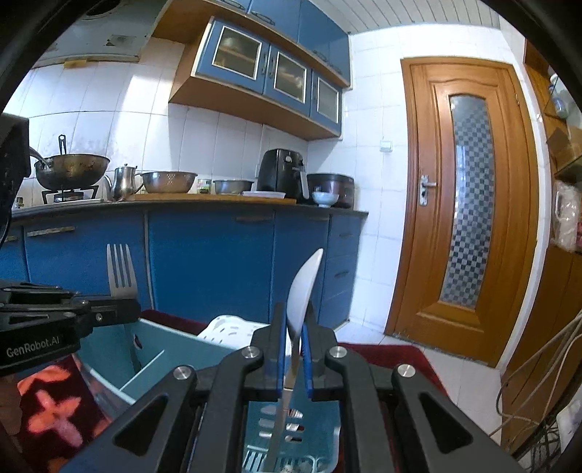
Measure the straight-line distance from the spot at pixel (195, 332) to the spot at pixel (355, 126). Report lengths in m. Round it. Answer in a sentence.
From the spot at pixel (195, 332) to the spot at pixel (355, 126) it is 1.56m.

Is the spot at pixel (309, 414) farther from the camera than the spot at pixel (435, 314), or is it the other way around? Answer in a sentence.
Given the spot at pixel (309, 414) and the spot at pixel (435, 314), the farther one from the lens is the spot at pixel (435, 314).

Which one is more distant from the lens: the spot at pixel (294, 147) or the spot at pixel (305, 207)? Answer in a sentence.
Comparing the spot at pixel (305, 207) and the spot at pixel (294, 147), the more distant object is the spot at pixel (294, 147).

How much distance separates the camera from the spot at pixel (195, 332) in m? Round it. Answer in a sentence.
Looking through the camera, the spot at pixel (195, 332) is about 0.36m away.

